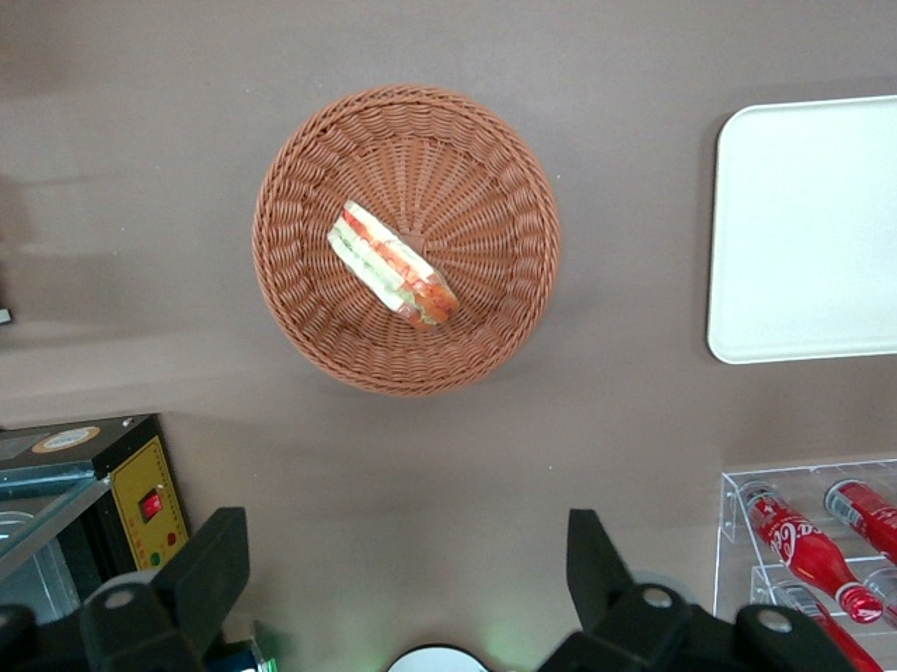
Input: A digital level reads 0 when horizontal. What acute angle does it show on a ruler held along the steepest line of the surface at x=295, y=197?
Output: roughly 58 deg
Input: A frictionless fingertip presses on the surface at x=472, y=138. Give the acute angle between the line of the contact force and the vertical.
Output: roughly 56 deg
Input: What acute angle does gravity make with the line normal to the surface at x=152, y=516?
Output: roughly 90 deg
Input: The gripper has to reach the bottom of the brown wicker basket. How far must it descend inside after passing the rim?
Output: roughly 4.6 cm
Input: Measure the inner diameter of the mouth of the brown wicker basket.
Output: roughly 27.4 cm
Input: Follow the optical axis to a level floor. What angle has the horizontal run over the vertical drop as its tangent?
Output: roughly 15 deg
